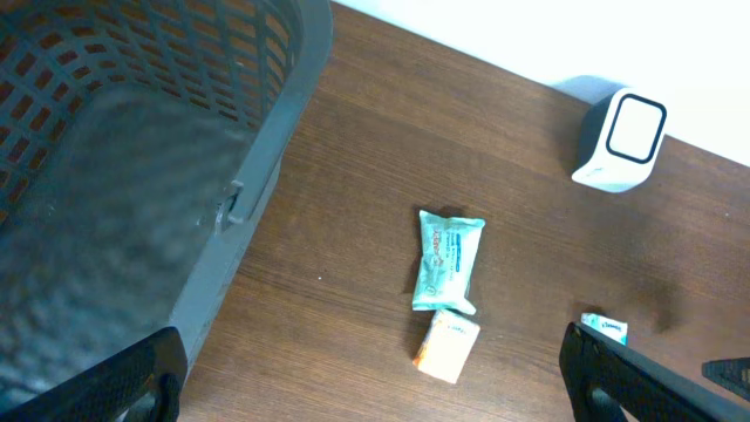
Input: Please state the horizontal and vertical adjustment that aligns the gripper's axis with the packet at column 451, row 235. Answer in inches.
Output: right by 3.8 inches, then down by 6.7 inches
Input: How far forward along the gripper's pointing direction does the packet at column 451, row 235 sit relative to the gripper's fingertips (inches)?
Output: 14.1 inches
